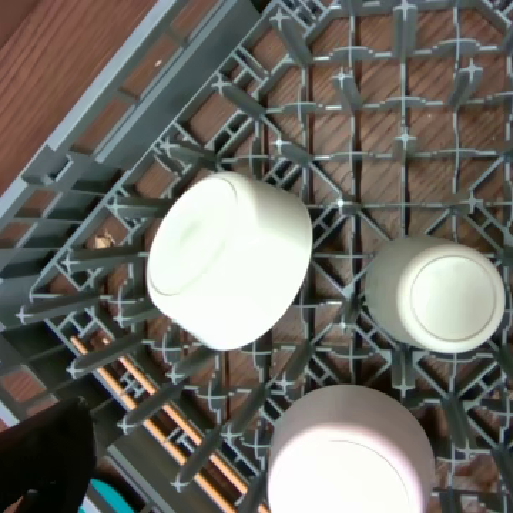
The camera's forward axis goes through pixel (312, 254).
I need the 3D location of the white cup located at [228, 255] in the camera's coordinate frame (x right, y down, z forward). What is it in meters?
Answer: -0.047, 0.001, 0.262
